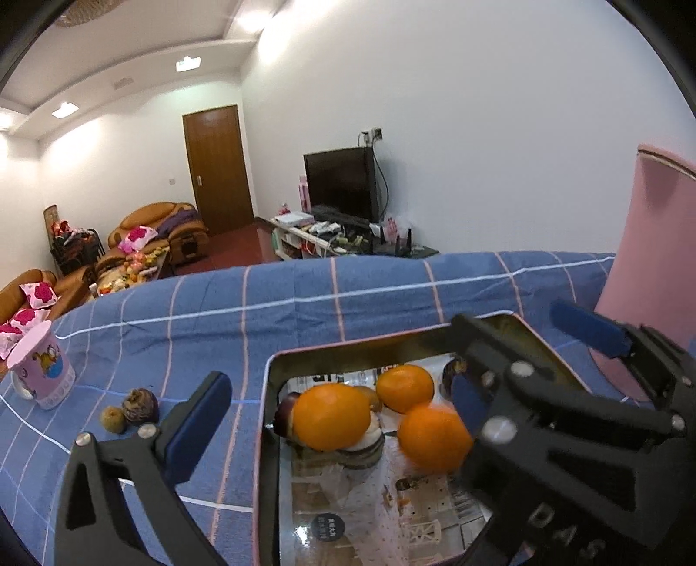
pixel 201,352 farther than the metal tray at 348,348 by - 43 mm
farther from lens, pixel 413,476 or pixel 206,176 - pixel 206,176
est. distance pixel 215,261 to pixel 476,280 - 3053 mm
real distance pixel 413,476 to the metal tray at 348,348 - 100 mm
pixel 377,227 range from camera - 1350 mm
depth reading for pixel 476,280 - 235 mm
direct distance pixel 206,176–pixel 476,192 - 3838 mm
